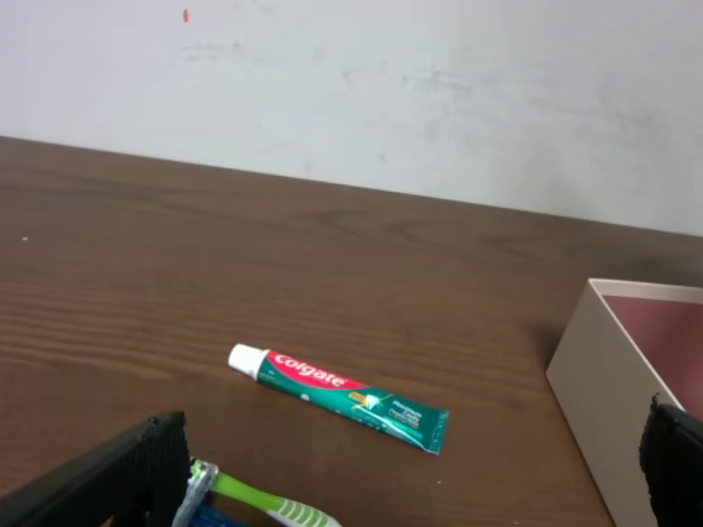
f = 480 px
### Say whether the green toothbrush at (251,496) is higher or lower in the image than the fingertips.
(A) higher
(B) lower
(B)

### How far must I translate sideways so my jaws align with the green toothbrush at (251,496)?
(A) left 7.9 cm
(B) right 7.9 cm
(A)

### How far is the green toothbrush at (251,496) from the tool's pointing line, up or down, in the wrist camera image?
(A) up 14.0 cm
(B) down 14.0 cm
(B)

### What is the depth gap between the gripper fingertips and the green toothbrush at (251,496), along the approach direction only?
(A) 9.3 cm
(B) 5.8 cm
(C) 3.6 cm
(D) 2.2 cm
(A)

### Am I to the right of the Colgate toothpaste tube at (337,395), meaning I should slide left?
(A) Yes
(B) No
(A)

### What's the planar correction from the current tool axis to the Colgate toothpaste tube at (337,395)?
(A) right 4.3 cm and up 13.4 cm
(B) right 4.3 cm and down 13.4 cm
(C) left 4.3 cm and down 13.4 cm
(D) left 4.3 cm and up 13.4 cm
(C)

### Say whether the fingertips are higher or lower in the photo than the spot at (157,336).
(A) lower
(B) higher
(A)

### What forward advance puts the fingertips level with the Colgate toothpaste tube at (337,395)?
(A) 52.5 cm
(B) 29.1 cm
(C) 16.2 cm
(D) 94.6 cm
(C)

